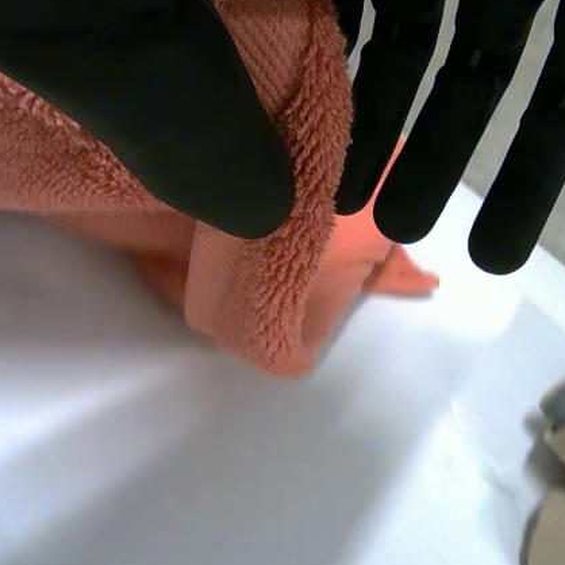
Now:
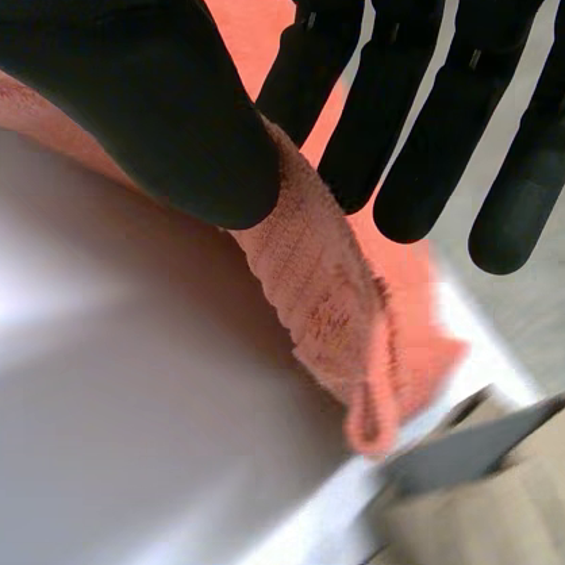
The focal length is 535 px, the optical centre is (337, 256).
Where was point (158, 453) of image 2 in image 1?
[335, 416]
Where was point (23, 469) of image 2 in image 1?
[235, 433]
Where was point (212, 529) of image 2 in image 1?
[399, 476]
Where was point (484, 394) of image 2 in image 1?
out of view
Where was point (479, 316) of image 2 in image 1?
out of view
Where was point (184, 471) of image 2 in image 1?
[361, 429]
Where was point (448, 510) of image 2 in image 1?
out of view
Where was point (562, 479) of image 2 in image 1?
out of view
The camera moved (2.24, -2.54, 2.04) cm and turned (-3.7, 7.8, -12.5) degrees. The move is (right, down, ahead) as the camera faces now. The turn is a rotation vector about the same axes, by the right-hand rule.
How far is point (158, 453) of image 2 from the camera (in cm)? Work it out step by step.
Same point in image 1: (335, 416)
Lens distortion: small
With the camera's turn undone = (335, 416) rotated by (3.7, -7.8, 12.5) degrees = (232, 369)
Parallax in y = 369 - 453 = -84 px
Pixels from centre = 369 - 256 = 113 px
Depth = (focal length * move down - pixels from centre * move ahead) / parallax = (535 * (-2.54) - 113 * 2.04) / (-84) = (-1358.9 - 230.52) / (-84) = -1589.42 / (-84) = 18.9 cm
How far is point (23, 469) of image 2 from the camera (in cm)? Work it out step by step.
Same point in image 1: (235, 433)
Lens distortion: small
With the camera's turn undone = (235, 433) rotated by (3.7, -7.8, 12.5) degrees = (127, 367)
Parallax in x = 127 - 23 = 104 px
Pixels from centre = 127 - 337 = -210 px
Depth = (focal length * move right - pixels from centre * move ahead) / parallax = (535 * 2.24 - (-210) * 2.04) / 104 = (1198.4 - (-428.4)) / 104 = 1626.8 / 104 = 15.6 cm
